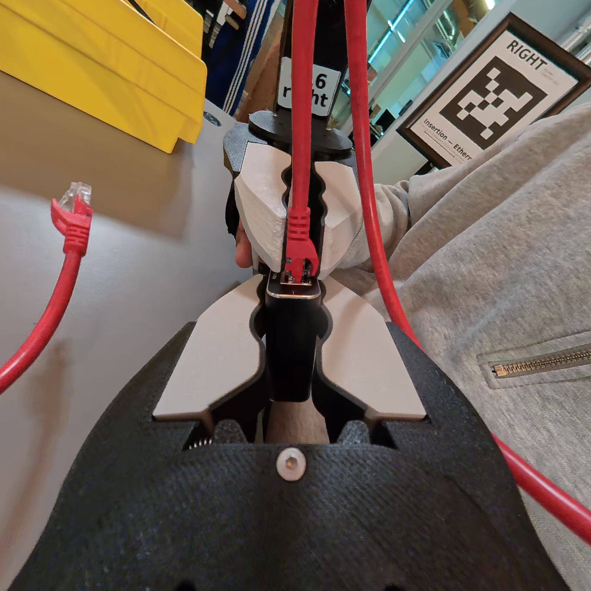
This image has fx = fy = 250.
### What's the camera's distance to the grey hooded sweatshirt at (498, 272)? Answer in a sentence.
The grey hooded sweatshirt at (498, 272) sits about 20.9 cm away.

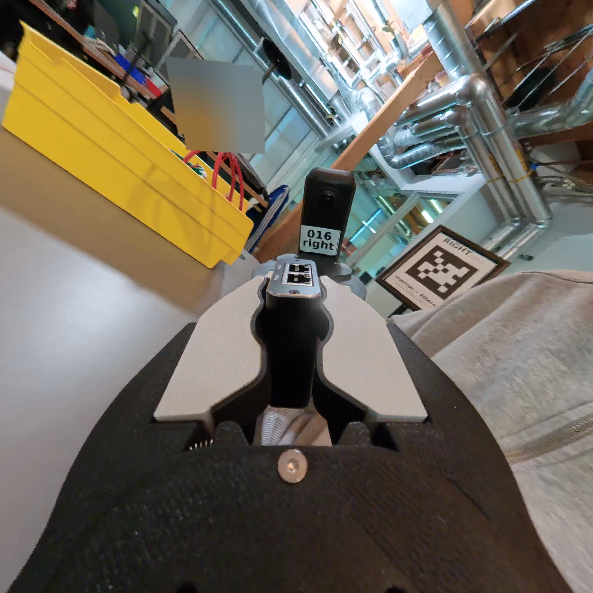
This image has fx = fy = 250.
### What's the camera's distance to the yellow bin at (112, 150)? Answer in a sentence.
The yellow bin at (112, 150) sits about 29.3 cm away.

